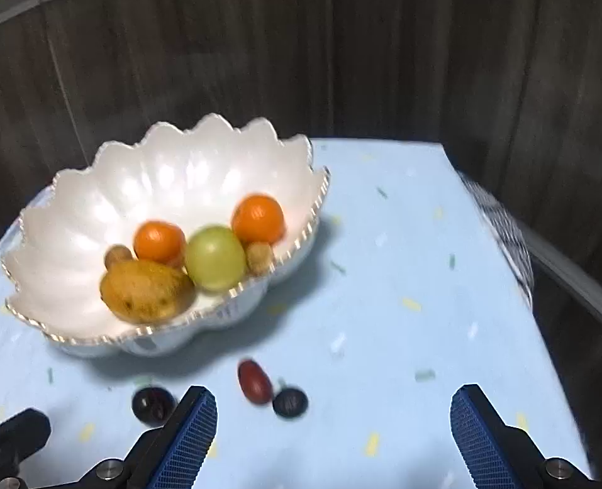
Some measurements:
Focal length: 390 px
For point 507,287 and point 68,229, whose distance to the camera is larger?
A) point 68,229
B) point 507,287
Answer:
A)
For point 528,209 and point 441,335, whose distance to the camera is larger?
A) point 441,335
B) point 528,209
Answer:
B)
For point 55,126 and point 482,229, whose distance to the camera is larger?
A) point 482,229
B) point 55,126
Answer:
B)
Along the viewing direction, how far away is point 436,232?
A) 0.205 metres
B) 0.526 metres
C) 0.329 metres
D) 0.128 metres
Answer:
C)
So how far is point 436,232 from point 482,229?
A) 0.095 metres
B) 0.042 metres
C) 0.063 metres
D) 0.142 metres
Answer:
B)
